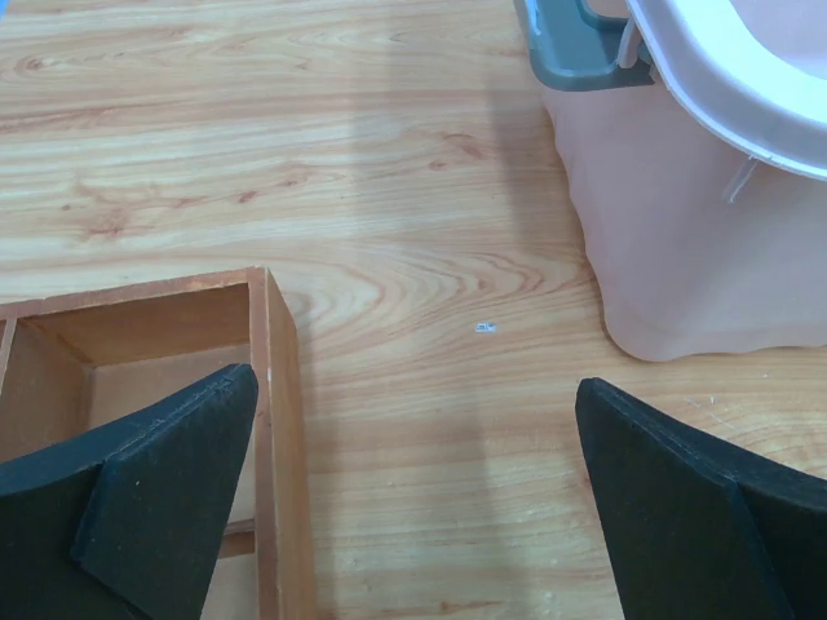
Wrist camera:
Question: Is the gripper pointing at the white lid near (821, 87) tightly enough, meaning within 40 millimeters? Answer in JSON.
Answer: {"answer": false}

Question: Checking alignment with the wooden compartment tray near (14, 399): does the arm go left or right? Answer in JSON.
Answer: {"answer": "left"}

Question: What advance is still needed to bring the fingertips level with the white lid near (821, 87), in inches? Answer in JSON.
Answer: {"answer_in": 0.3}

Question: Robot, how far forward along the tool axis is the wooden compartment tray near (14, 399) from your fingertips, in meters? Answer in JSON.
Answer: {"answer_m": 0.012}

